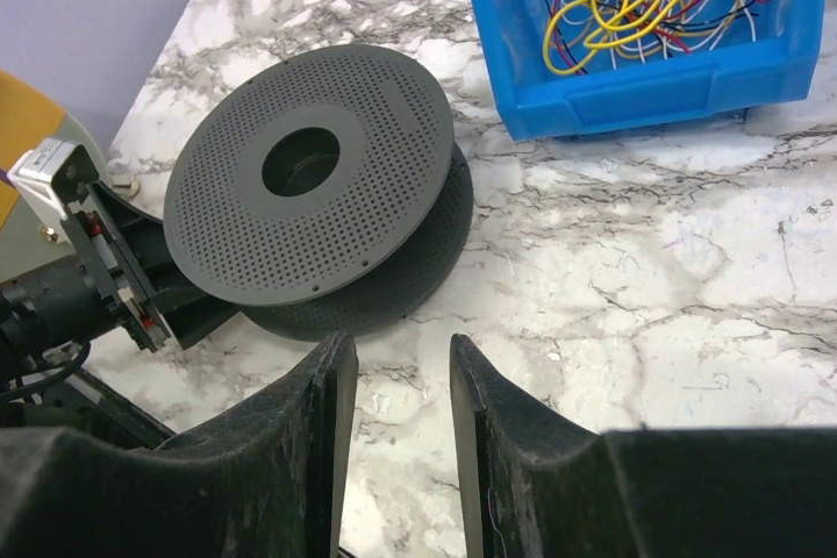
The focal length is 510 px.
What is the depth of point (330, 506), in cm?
10.5
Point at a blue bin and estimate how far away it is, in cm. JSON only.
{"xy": [746, 74], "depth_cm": 23.9}
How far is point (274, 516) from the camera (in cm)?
6.9
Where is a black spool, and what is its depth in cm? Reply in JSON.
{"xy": [322, 198], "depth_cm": 30.0}
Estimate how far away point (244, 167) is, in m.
0.329
